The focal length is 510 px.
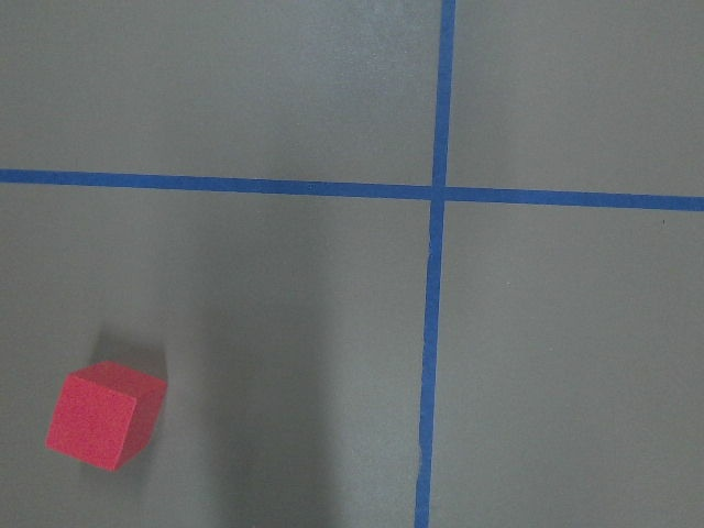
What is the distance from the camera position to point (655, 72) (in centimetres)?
36.2

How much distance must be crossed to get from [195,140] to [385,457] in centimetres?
27.1

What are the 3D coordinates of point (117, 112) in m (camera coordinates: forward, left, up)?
(0.376, 0.174, 0.111)

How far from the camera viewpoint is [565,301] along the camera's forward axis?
36.5 centimetres

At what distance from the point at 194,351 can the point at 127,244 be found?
93 mm

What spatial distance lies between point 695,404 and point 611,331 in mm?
79

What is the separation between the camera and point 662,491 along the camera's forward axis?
362mm

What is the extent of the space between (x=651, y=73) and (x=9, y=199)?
0.480m

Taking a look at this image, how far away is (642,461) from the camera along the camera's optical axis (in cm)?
36.2

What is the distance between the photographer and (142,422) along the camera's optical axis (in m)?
0.344

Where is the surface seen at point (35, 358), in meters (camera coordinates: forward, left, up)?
(0.378, 0.236, -0.072)

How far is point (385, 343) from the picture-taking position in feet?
1.210

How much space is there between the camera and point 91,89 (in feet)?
1.236

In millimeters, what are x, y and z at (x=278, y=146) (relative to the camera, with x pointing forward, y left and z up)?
(372, 54, 85)

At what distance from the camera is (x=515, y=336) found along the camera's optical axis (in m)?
0.366

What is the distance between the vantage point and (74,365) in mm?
377

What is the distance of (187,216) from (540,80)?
27.5 cm

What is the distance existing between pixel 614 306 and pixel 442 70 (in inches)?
8.25
